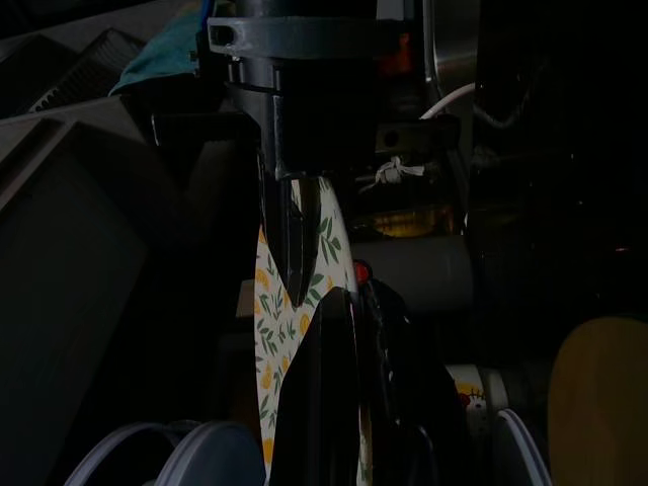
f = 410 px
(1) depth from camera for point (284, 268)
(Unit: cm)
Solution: Roughly 17.9 cm.
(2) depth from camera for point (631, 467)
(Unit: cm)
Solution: Roughly 17.1 cm.
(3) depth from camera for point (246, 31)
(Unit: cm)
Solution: Roughly 11.8 cm.
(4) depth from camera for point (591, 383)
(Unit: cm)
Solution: Roughly 19.5 cm.
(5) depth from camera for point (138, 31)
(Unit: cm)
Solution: Roughly 88.9 cm.
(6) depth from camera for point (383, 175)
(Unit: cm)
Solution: Roughly 80.4 cm.
